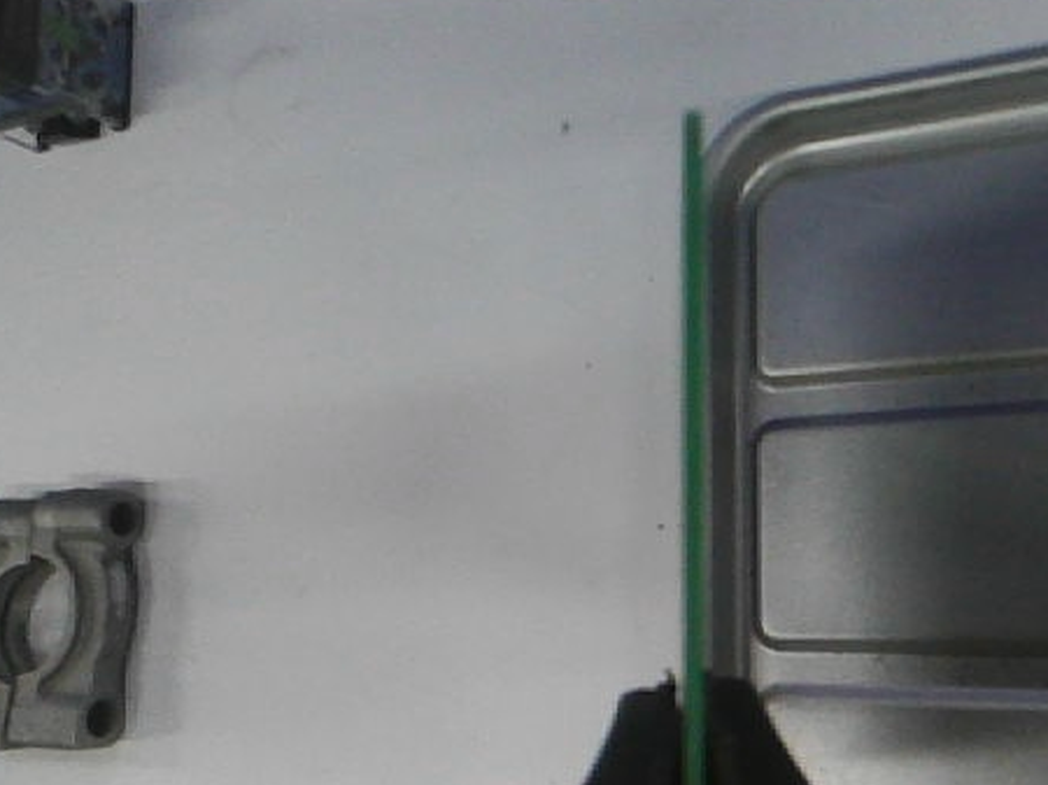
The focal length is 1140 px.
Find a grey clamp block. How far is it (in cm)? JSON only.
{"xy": [43, 620], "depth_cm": 25.2}
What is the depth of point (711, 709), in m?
0.106
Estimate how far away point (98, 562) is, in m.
0.240
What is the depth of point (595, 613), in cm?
20.7
